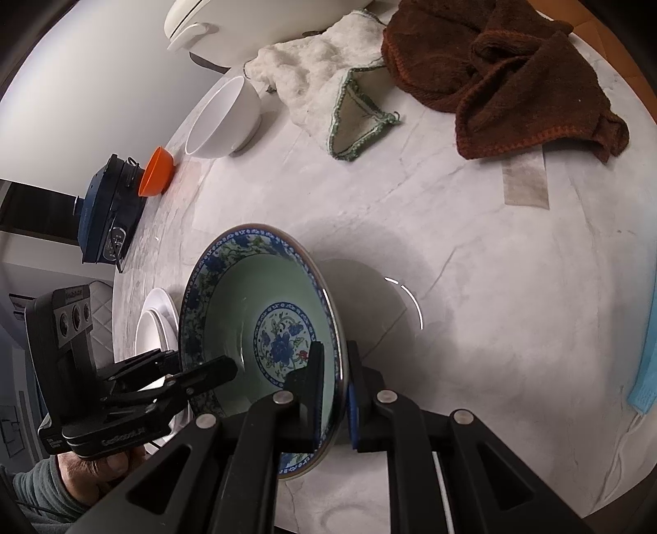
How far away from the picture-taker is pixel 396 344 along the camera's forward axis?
0.425ft

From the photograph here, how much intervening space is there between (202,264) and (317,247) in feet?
0.27

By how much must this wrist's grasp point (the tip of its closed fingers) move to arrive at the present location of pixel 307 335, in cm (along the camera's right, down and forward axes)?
(-1.5, -0.6, 2.1)

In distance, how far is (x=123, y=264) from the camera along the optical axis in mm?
596

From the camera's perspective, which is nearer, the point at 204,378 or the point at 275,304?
the point at 204,378

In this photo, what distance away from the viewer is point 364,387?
82mm

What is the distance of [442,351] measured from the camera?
0.12 m

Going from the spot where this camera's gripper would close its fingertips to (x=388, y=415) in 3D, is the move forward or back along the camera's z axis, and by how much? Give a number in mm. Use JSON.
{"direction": "back", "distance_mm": 60}

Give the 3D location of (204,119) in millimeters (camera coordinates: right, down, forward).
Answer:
(-160, -210, 241)

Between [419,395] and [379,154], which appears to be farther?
[379,154]

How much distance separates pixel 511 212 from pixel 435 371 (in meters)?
0.09

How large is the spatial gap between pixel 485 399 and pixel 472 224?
89 millimetres

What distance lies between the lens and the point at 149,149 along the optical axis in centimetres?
80.6

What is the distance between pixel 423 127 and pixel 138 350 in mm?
431

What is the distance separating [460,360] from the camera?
10.9 centimetres

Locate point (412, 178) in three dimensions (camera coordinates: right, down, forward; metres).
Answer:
(0.049, -0.063, 0.134)

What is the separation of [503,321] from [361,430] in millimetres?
85

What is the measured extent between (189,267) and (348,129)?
237 mm

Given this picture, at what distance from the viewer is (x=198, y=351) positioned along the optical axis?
17.4cm

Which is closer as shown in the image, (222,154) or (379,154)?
(379,154)

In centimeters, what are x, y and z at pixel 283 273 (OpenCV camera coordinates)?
(-2.8, -0.7, 15.0)

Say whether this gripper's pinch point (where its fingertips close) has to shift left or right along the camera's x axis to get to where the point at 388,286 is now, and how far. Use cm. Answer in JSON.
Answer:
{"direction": "right", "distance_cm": 3.1}

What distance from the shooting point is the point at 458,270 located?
0.12 metres

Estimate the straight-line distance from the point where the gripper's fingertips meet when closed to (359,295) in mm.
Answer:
38

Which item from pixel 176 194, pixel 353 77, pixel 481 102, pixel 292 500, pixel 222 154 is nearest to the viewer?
pixel 481 102

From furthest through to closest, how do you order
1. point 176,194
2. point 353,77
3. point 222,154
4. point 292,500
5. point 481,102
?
point 176,194, point 222,154, point 292,500, point 353,77, point 481,102

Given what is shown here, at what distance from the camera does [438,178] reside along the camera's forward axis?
126mm
